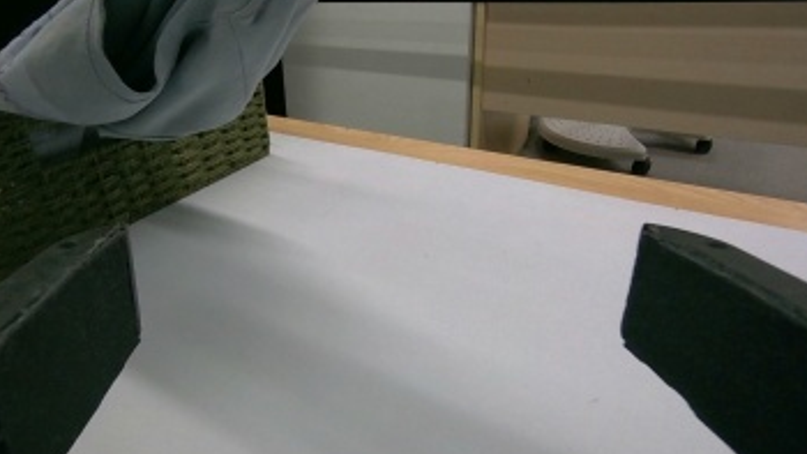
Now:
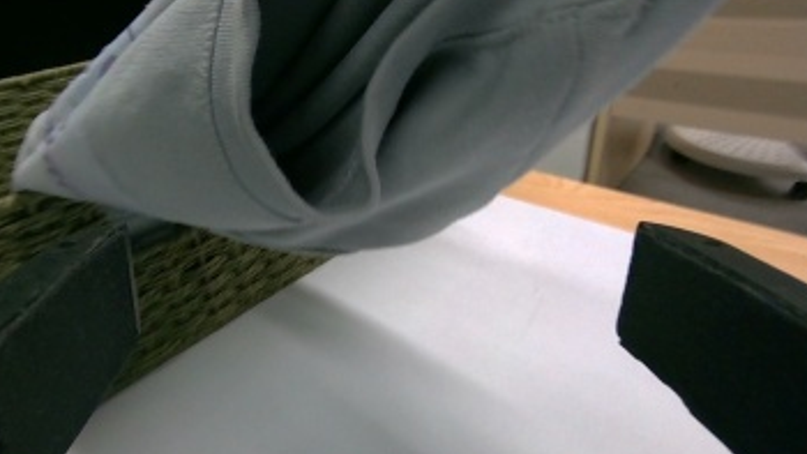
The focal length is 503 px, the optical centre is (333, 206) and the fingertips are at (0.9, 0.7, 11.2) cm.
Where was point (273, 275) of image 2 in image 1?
[157, 194]
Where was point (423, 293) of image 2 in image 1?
[265, 201]
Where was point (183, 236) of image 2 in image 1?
[85, 156]
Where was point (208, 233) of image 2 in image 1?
[102, 149]
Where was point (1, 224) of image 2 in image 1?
out of view
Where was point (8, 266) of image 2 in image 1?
out of view
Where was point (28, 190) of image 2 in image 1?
out of view
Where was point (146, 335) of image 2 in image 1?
[60, 227]
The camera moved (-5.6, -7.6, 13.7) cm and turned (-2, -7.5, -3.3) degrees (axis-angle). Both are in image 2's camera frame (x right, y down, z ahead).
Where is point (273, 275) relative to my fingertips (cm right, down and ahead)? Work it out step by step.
Match in image 1: (157, 194)
Lens distortion: small
Corrected for the turn = (157, 194) rotated by (2, 7.5, 3.3) degrees = (229, 169)
Parallax in y = 169 - 275 = -106 px
Pixels from centre = 169 - 206 = -37 px
Depth = (focal length * move down - pixels from centre * move ahead) / parallax = (503 * (-7.6) - (-37) * 13.7) / (-106) = (-3822.8 - (-506.9)) / (-106) = -3315.9 / (-106) = 31.3 cm
Right of the camera = (x - centre x) * depth / focal length = (273 - 333) * 31.3 / 503 = -3.7 cm
Down from the camera = (y - centre y) * depth / focal length = (275 - 206) * 31.3 / 503 = 4.3 cm
From the fingertips = (right, down, depth) - fingertips = (-3.7, 4.3, 31.3) - (0.9, 0.7, 11.2) = (-4.6, 3.6, 20.1) cm
Between the fingers? no
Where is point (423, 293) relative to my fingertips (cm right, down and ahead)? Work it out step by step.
Match in image 1: (265, 201)
Lens distortion: small
Corrected for the turn = (265, 201) rotated by (2, 7.5, 3.3) degrees = (332, 182)
Parallax in y = 182 - 293 = -111 px
Pixels from centre = 182 - 206 = -24 px
Depth = (focal length * move down - pixels from centre * move ahead) / parallax = (503 * (-7.6) - (-24) * 13.7) / (-111) = (-3822.8 - (-328.8)) / (-111) = -3494 / (-111) = 31.5 cm
Right of the camera = (x - centre x) * depth / focal length = (423 - 333) * 31.5 / 503 = 5.6 cm
Down from the camera = (y - centre y) * depth / focal length = (293 - 206) * 31.5 / 503 = 5.4 cm
From the fingertips = (right, down, depth) - fingertips = (5.6, 5.4, 31.5) - (0.9, 0.7, 11.2) = (4.7, 4.7, 20.3) cm
Between the fingers? no
